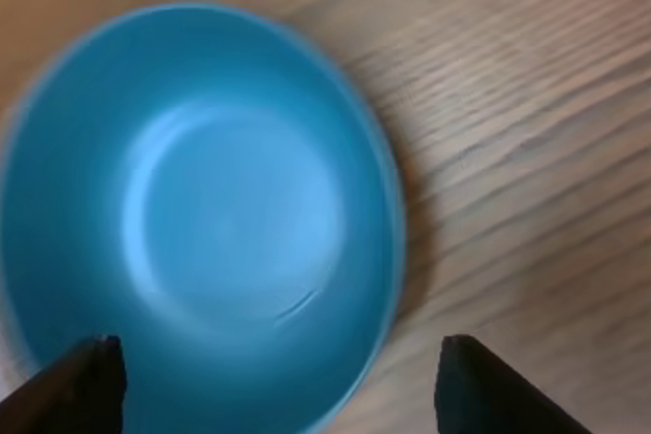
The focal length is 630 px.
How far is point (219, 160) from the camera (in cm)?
27.7
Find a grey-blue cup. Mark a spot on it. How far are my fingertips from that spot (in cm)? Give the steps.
Where the fingertips would meet: at (267, 372), depth ~ 9.5 cm
Grey-blue cup: at (191, 231), depth ~ 28.0 cm
Forward = object depth - fingertip depth = 28.0 - 9.5 = 18.5 cm
Right of the fingertips ~ -3.5 cm
Down from the fingertips ~ 0.5 cm
Distance = sqrt(forward**2 + right**2 + down**2) = sqrt(18.5**2 + (-3.5)**2 + 0.5**2) = 18.8 cm
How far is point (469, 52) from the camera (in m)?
0.253
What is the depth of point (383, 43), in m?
0.265
